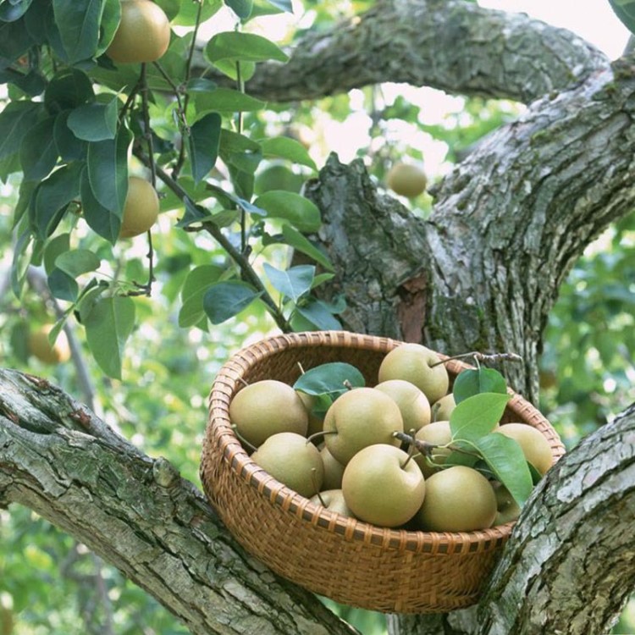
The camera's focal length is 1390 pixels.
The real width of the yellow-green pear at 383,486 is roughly 9cm.
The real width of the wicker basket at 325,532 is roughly 36cm.
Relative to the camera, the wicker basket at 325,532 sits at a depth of 144cm.
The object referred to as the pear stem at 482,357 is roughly 11cm long.
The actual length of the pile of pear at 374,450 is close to 35cm.
